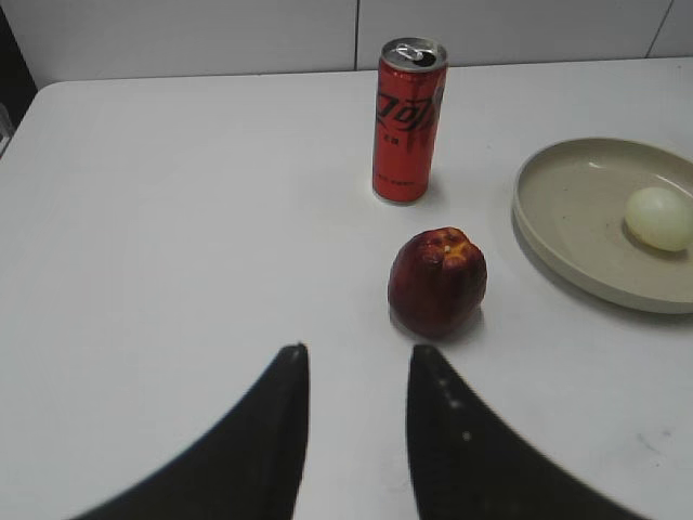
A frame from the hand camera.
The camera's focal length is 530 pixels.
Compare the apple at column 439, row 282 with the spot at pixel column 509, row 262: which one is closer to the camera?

The apple at column 439, row 282

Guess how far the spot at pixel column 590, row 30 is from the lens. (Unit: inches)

25.3 inches

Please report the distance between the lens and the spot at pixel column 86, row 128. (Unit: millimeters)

569 millimeters

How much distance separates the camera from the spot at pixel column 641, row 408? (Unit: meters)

0.339 meters

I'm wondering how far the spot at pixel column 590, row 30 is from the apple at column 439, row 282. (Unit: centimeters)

47.6 centimeters

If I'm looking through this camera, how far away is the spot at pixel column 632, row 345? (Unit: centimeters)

37.0 centimeters

